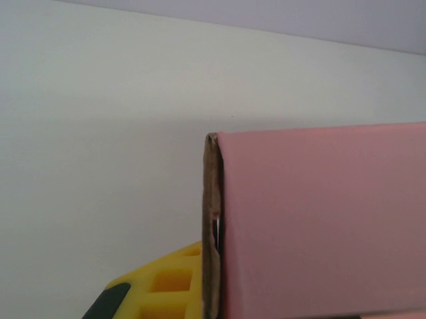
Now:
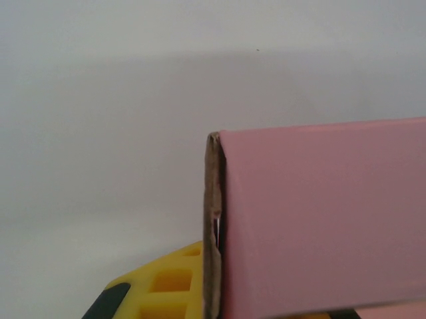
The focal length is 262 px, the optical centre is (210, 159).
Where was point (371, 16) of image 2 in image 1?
[320, 99]
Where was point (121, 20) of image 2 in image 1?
[115, 88]
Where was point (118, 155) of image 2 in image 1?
[99, 197]
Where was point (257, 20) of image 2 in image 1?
[229, 96]
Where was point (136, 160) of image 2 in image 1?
[116, 203]
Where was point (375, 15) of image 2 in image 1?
[322, 98]
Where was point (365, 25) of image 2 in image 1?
[316, 105]
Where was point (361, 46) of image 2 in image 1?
[315, 119]
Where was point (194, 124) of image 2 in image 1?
[173, 174]
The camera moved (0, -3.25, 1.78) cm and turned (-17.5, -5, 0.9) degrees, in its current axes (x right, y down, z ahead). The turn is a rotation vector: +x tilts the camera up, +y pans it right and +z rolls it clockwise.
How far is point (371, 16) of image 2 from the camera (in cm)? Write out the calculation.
Match in image 1: (320, 99)
Lens distortion: small
Corrected for the turn = (320, 99) rotated by (17.5, 5, -0.9) degrees = (364, -2)
Shift in y = -2 - 16 = -18 px
Pixels from centre = -2 - 159 = -161 px
Depth = (focal length * move down - pixels from centre * move ahead) / shift = (262 * (-3.25) - (-161) * 1.78) / (-18) = (-851.5 - (-286.58)) / (-18) = -564.92 / (-18) = 31.4 cm
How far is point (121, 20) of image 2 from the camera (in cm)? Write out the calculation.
Match in image 1: (115, 88)
Lens distortion: small
Corrected for the turn = (115, 88) rotated by (17.5, 5, -0.9) degrees = (127, -3)
Shift in y = -3 - 20 = -23 px
Pixels from centre = -3 - 159 = -162 px
Depth = (focal length * move down - pixels from centre * move ahead) / shift = (262 * (-3.25) - (-162) * 1.78) / (-23) = (-851.5 - (-288.36)) / (-23) = -563.14 / (-23) = 24.5 cm
